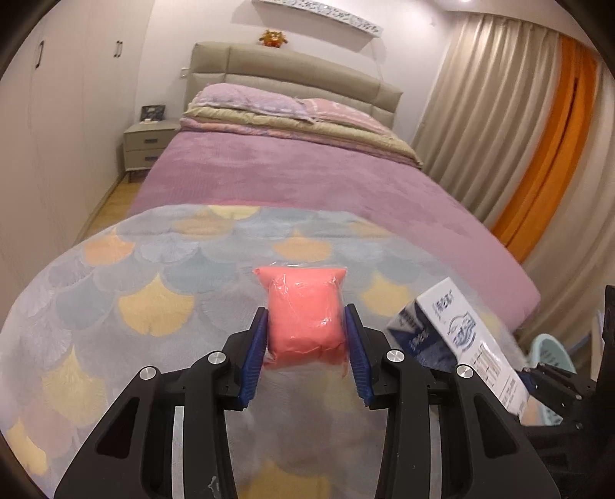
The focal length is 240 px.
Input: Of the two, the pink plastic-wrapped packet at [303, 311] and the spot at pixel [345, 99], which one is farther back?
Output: The spot at pixel [345, 99]
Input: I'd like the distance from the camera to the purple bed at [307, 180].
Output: Approximately 85.0 centimeters
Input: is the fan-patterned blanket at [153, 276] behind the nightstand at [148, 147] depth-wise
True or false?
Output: False
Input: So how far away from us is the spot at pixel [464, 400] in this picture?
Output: Approximately 4.9 centimeters
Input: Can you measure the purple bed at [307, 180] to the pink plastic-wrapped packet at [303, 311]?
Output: Approximately 79.7 centimeters
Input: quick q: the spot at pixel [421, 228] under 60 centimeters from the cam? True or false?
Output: False
